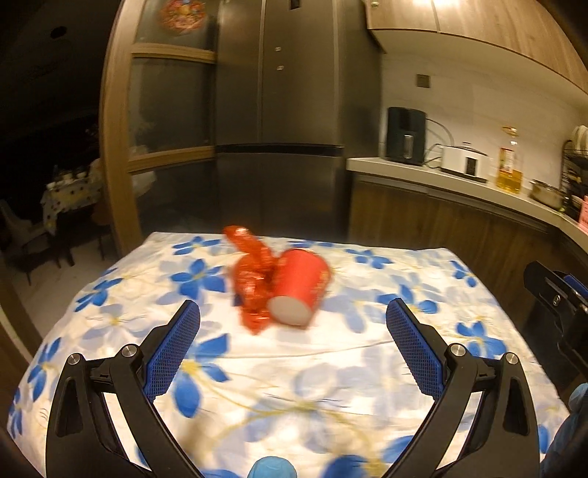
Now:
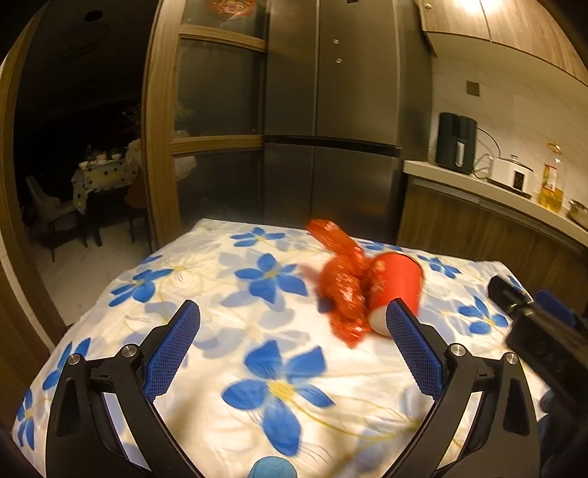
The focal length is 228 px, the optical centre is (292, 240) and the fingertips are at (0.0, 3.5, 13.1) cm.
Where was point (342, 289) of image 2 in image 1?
[243, 284]
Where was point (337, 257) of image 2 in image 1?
[245, 257]
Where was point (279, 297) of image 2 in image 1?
[201, 295]
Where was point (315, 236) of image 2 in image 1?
[231, 241]
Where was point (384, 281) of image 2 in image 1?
[284, 275]
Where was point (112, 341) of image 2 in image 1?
[76, 337]
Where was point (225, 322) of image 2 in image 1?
[156, 316]
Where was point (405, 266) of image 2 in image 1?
[303, 261]
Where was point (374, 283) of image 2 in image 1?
[275, 277]
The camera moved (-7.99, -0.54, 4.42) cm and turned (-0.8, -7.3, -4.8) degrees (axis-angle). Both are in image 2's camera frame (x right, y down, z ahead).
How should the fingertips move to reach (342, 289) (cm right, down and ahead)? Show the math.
In image 1: (243, 284)
Lens distortion: small
With the camera's turn undone = (243, 284) rotated by (0.8, 7.3, 4.8) degrees = (270, 277)
Parallax in x = 270 - 342 = -72 px
Pixels from centre = 270 - 292 = -22 px
Depth = (focal length × move right - pixels from centre × move ahead) / parallax = (228 × (-7.99) - (-22) × 4.42) / (-72) = (-1821.72 - (-97.24)) / (-72) = -1724.48 / (-72) = 24.0 cm
Right of the camera ≈ 5.4 cm
Down from the camera ≈ 5.3 cm
From the fingertips = (right, down, depth) - fingertips = (5.4, 5.3, 24.0) - (0.0, 3.5, 13.1) = (5.4, 1.8, 10.9) cm
Between the fingers? no
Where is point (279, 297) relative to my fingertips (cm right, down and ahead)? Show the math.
In image 1: (201, 295)
Lens distortion: too large to triangulate
Depth ≈ 27.1 cm
Right of the camera ≈ -1.7 cm
Down from the camera ≈ 6.9 cm
From the fingertips = (right, down, depth) - fingertips = (-1.7, 6.9, 27.1) - (0.0, 3.5, 13.1) = (-1.7, 3.4, 14.0) cm
Between the fingers? no
